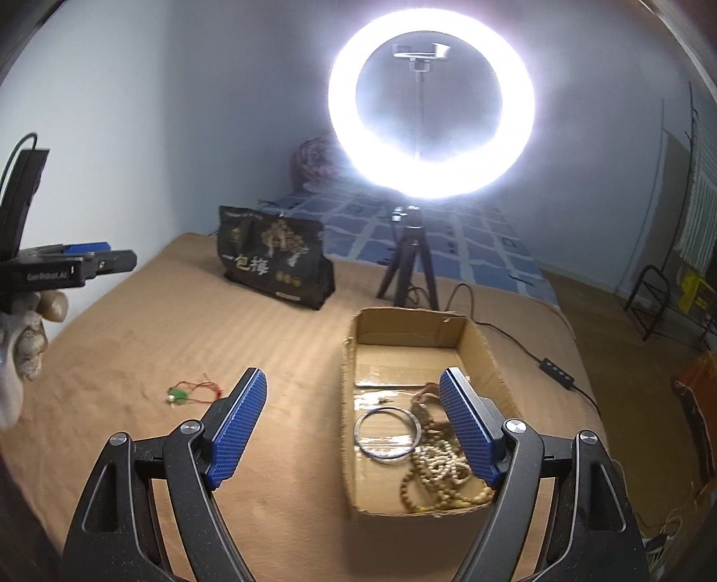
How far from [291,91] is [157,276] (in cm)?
93.3

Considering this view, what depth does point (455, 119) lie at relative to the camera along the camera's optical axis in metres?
0.259

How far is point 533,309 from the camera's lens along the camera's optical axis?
50.5cm

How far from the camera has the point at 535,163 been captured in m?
1.188

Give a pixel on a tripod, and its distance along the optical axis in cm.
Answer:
[407,264], 37.7 cm

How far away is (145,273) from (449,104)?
67.5 centimetres

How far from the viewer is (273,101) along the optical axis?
82.7cm

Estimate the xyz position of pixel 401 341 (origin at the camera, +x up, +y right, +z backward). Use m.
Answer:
(-0.064, 0.070, -0.394)

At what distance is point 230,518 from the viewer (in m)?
0.180

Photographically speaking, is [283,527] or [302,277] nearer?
[283,527]

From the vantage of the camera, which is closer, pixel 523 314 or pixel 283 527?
pixel 283 527

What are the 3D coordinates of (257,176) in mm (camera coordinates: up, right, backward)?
(452, -356, -913)

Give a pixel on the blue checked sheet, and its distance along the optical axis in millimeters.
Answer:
(448, 241), 811 millimeters

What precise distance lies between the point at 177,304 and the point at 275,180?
2.547ft

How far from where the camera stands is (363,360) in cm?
36.6

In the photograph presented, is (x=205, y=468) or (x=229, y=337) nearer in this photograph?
(x=205, y=468)

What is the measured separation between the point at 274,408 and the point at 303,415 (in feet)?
0.118

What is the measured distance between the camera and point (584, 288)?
1.339 m

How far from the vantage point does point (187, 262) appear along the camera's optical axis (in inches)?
22.13
